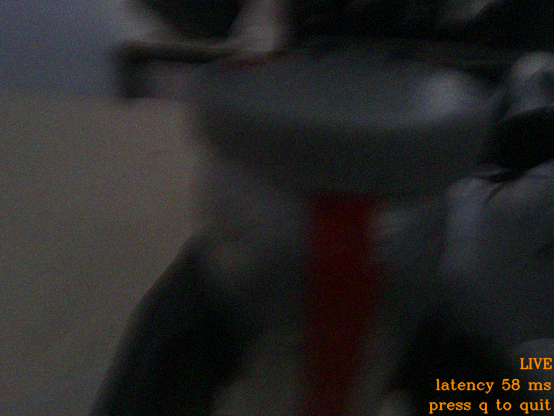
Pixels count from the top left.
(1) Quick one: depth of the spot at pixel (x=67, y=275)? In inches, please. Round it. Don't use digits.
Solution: Ten inches
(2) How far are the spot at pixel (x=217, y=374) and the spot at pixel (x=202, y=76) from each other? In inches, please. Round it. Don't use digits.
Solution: Two inches
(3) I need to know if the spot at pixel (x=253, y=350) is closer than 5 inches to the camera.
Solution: Yes
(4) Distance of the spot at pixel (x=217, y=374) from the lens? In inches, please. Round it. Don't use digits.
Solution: Three inches
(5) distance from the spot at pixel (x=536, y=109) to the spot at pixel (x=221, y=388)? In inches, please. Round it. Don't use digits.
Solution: Twelve inches
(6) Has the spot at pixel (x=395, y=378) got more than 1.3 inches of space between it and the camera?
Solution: Yes
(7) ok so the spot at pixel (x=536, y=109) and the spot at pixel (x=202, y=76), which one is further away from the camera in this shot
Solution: The spot at pixel (x=536, y=109)
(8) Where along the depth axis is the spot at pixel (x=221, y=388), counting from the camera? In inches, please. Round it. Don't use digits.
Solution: Three inches
